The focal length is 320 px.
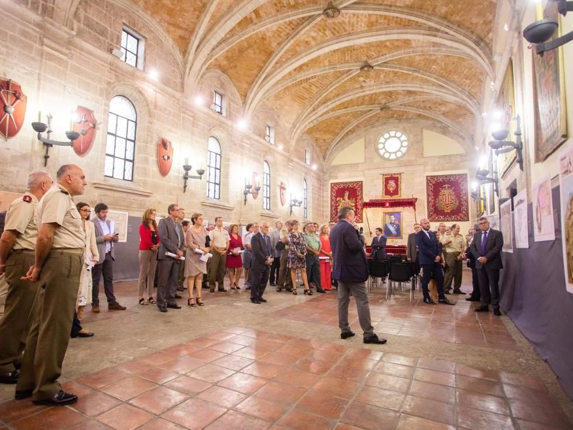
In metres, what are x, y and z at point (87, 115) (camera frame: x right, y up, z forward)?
(-4.75, 2.36, 7.68)

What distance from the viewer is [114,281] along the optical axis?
8.01 m

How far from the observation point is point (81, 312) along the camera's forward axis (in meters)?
4.03

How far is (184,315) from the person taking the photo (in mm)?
4674

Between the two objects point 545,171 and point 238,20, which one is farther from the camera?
point 238,20

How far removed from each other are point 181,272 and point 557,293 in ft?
20.9

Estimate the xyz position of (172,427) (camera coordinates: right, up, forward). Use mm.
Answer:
(-669, -1249, 1896)

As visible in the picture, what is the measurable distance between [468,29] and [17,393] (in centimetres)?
1280

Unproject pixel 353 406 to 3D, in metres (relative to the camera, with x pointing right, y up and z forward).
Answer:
(0.45, -1.29, 2.19)

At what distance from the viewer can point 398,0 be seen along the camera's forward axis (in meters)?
9.93

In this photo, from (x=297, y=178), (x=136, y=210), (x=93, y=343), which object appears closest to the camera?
(x=93, y=343)

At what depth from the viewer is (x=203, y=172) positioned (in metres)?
10.3

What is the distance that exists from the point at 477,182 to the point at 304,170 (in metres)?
8.71

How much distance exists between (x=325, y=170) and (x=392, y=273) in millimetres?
15160

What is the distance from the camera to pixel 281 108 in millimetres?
15889

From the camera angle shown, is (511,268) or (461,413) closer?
(461,413)

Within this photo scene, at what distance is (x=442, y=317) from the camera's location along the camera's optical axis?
196 inches

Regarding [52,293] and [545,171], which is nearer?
[52,293]

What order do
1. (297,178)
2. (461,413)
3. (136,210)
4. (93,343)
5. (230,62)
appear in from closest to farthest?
(461,413) < (93,343) < (136,210) < (230,62) < (297,178)

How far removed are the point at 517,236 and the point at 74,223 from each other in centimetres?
564

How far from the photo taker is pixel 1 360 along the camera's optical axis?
2.40 m

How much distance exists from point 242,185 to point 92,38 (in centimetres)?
690

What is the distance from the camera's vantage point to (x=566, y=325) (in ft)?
9.13
